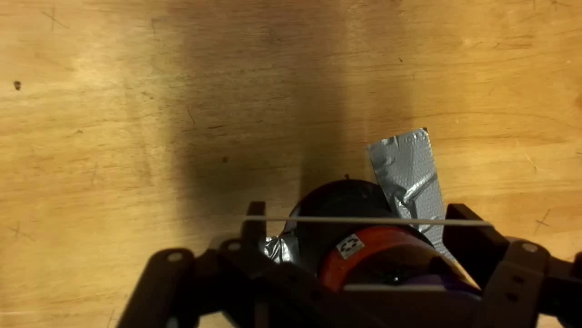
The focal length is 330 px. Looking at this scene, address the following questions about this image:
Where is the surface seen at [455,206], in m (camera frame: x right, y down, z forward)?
(0.074, 0.018, 0.151)

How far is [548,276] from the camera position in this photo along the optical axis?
108mm

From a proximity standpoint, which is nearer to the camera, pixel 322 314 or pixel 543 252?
pixel 322 314

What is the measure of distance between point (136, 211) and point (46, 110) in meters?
0.089

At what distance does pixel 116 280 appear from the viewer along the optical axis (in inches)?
9.65

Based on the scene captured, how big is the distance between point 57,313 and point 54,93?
158 millimetres

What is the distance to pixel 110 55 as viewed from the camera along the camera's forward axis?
22.2 centimetres

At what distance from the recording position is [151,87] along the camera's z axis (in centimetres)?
22.8

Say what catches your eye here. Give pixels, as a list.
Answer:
- pale rubber band [345,220]

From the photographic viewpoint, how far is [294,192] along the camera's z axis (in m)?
0.250

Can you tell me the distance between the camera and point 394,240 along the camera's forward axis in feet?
0.556

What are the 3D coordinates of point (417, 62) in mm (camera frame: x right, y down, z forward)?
(92, -76, 245)

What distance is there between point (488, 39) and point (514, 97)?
0.161ft

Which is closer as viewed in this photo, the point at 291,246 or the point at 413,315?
the point at 413,315

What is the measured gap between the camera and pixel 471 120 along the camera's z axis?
0.842 feet

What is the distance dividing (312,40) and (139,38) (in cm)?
11.7

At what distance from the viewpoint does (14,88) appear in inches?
8.64

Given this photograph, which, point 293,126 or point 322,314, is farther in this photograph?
point 293,126
